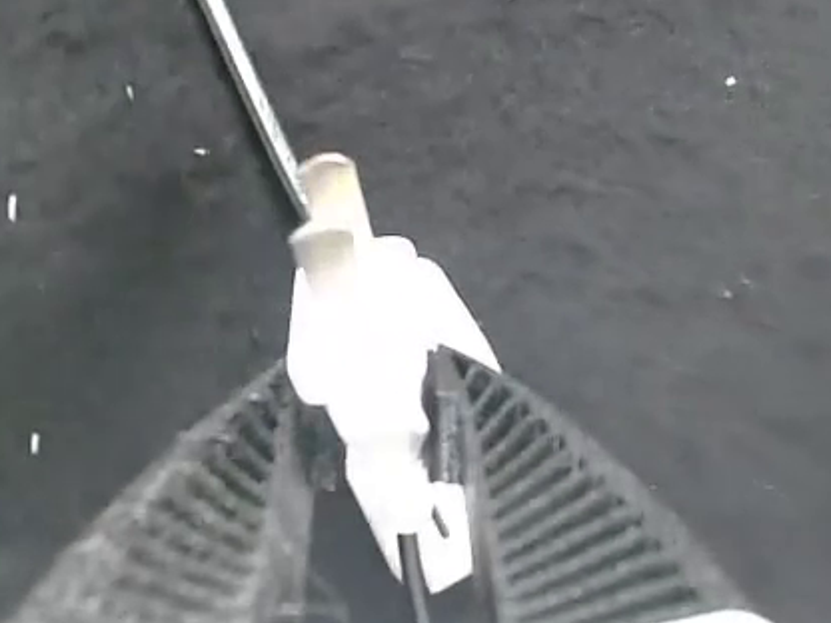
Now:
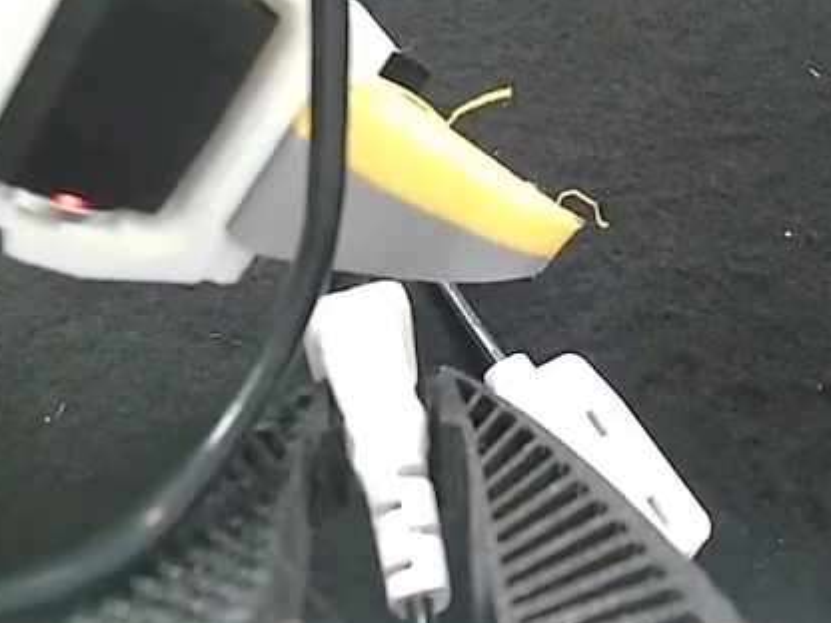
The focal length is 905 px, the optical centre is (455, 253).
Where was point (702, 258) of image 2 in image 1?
[617, 108]
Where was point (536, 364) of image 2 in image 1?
[375, 235]
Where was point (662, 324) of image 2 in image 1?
[548, 196]
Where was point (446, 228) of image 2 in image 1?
moved
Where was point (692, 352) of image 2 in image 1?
[577, 237]
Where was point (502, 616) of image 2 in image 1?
on the gripper
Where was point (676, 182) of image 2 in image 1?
out of view
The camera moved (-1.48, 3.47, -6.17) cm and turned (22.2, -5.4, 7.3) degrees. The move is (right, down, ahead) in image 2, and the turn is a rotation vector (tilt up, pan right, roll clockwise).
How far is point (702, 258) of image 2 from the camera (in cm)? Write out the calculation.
Same point in image 1: (617, 108)
Lens distortion: small
Corrected for the turn = (617, 108) rotated by (-22.2, 5.4, -7.3) degrees = (712, 437)
Disparity in y = 437 - 258 = 179 px
Pixels from centre = 437 - 253 = 184 px
Depth = (focal length * move down - pixels from centre * move ahead) / disparity = (905 * 3.47 - 184 * (-6.17)) / 179 = (3140.35 - (-1135.28)) / 179 = 4275.63 / 179 = 23.9 cm
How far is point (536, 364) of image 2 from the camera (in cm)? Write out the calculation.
Same point in image 1: (375, 235)
Lens distortion: small
Corrected for the turn = (375, 235) rotated by (-22.2, 5.4, -7.3) degrees = (481, 606)
Disparity in y = 606 - 364 = 242 px
Pixels from centre = 606 - 253 = 353 px
Depth = (focal length * move down - pixels from centre * move ahead) / disparity = (905 * 3.47 - 353 * (-6.17)) / 242 = (3140.35 - (-2178.01)) / 242 = 5318.36 / 242 = 22.0 cm
